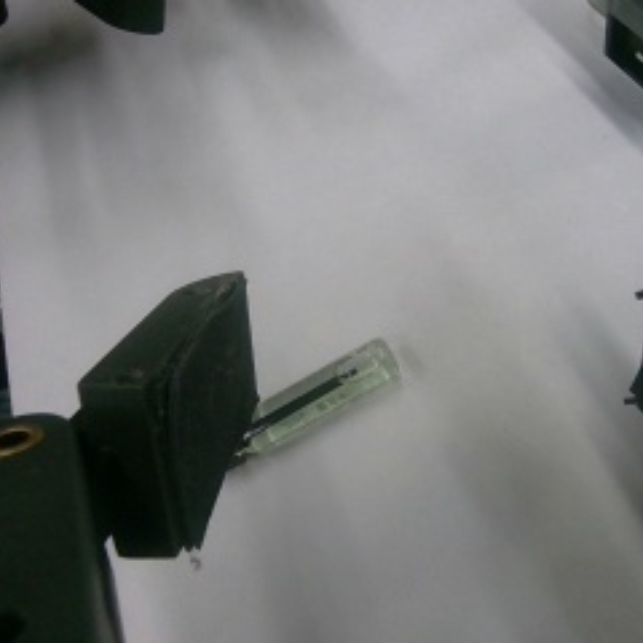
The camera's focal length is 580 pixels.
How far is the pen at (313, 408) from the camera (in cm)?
13.6
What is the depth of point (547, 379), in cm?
12.6
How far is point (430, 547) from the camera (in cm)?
11.9
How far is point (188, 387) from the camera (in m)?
0.073
